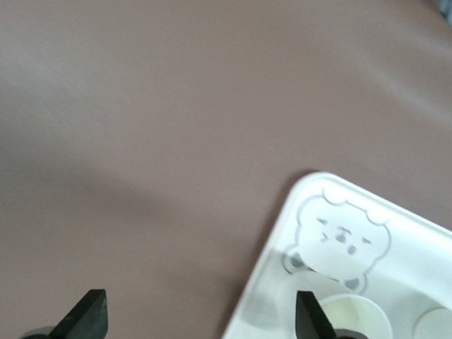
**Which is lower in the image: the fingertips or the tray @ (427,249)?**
The fingertips are lower in the image.

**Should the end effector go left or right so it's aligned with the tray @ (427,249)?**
Going by the photo, right.

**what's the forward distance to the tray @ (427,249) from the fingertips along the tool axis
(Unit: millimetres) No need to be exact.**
Approx. 157 millimeters.

